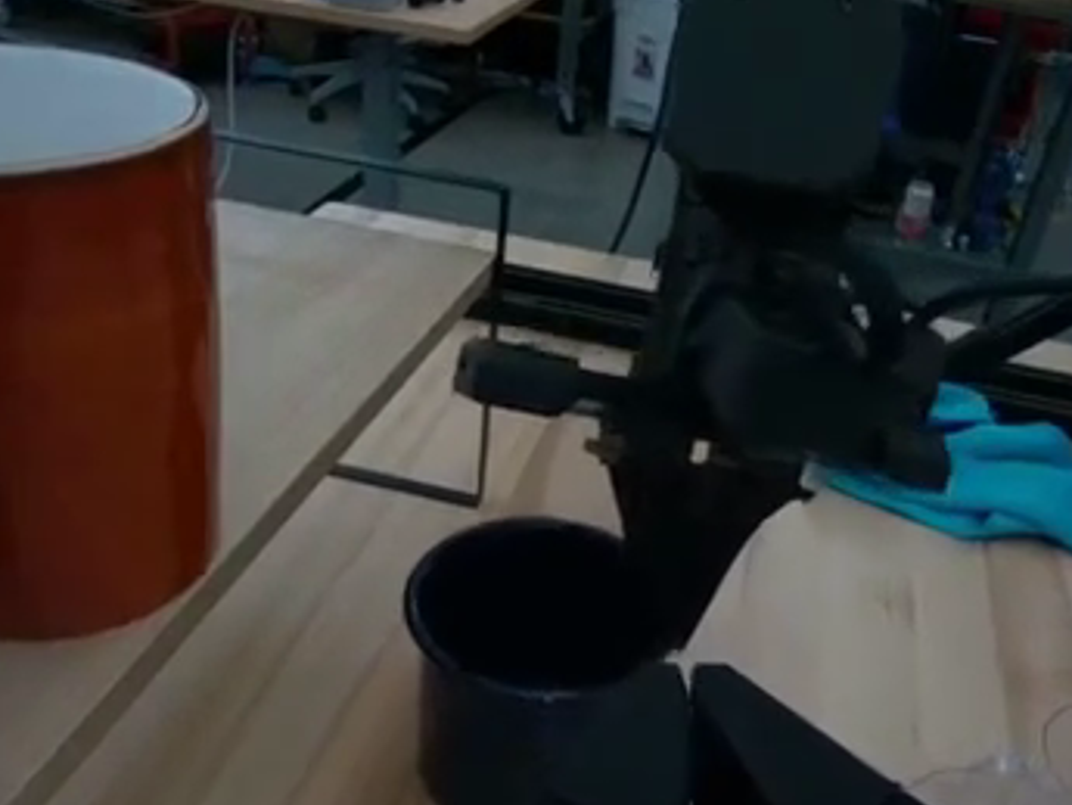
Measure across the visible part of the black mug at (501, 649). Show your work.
True span ≈ 10.6 cm
Edge pixels: (419, 740), (608, 533)
Apparent span = sqrt((608 - 419)^2 + (740 - 533)^2) = 280 px
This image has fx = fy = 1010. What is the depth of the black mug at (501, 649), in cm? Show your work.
Distance from the camera = focal length * true span / apparent span = 1010 * 10.6 / 280 = 38.2 cm
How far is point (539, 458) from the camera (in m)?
0.630
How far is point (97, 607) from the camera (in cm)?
24.9
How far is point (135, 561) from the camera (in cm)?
24.9
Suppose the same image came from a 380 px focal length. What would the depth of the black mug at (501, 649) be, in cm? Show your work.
Distance from the camera = focal length * true span / apparent span = 380 * 10.6 / 280 = 14.4 cm
